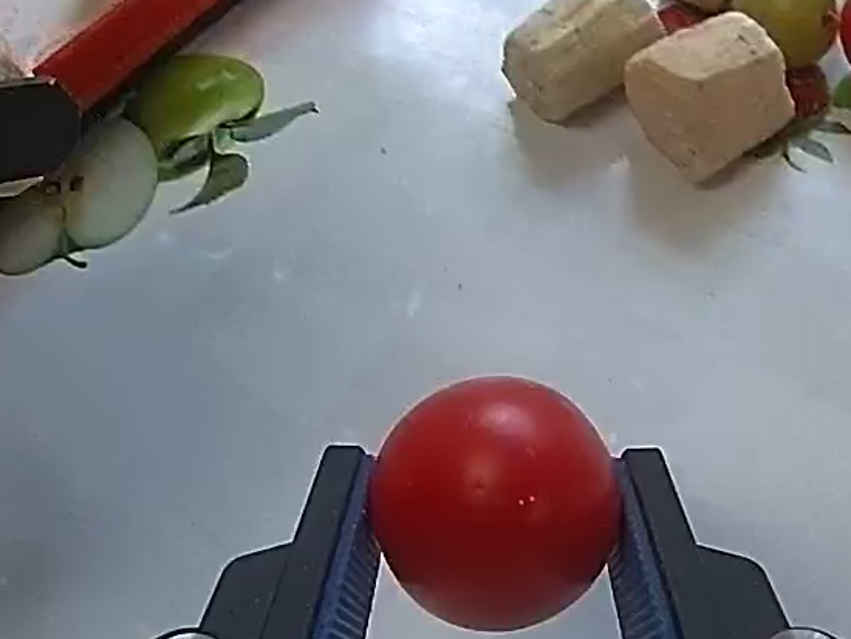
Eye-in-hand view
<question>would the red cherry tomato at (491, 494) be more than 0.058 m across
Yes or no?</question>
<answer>no</answer>
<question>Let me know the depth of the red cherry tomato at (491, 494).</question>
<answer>4.0 in</answer>
